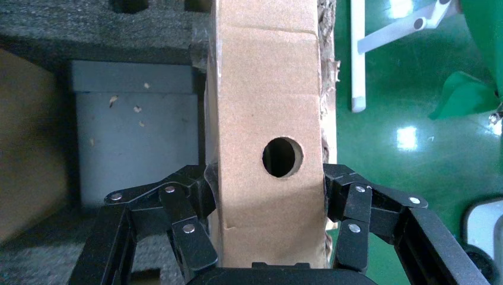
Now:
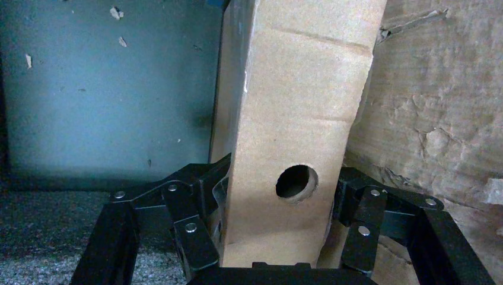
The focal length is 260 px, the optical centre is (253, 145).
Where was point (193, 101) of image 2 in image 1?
[185, 151]
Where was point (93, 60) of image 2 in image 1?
[126, 136]
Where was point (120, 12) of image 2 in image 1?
[139, 108]
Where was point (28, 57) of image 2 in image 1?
[92, 140]
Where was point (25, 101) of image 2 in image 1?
[91, 163]
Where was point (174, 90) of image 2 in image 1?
[172, 146]
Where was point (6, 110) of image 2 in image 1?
[82, 169]
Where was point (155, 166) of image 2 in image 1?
hidden
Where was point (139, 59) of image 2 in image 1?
[150, 131]
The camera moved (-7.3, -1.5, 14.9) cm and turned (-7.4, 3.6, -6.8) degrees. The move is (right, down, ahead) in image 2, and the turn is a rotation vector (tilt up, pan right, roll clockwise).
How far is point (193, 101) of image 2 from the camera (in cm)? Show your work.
In image 1: (185, 151)
Lens distortion: small
With the camera's turn undone = (185, 151) rotated by (7.4, -3.6, 6.8) degrees = (168, 108)
Disparity in x = 168 − 193 = -25 px
Pixels from centre = 168 − 253 = -85 px
Depth = (focal length × move right − pixels from centre × move ahead) ÷ disparity = (260 × (-7.3) − (-85) × 14.9) ÷ (-25) = (-1898 − (-1266.5)) ÷ (-25) = -631.5 ÷ (-25) = 25.3 cm
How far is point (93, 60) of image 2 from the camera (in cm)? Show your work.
In image 1: (126, 136)
Lens distortion: small
With the camera's turn undone = (126, 136) rotated by (7.4, -3.6, 6.8) degrees = (107, 84)
Disparity in y = 84 − 60 = 24 px
Pixels from centre = 84 − 145 = -61 px
Depth = (focal length × move down − pixels from centre × move ahead) ÷ disparity = (260 × (-1.5) − (-61) × 14.9) ÷ 24 = (-390 − (-908.9)) ÷ 24 = 518.9 ÷ 24 = 21.6 cm
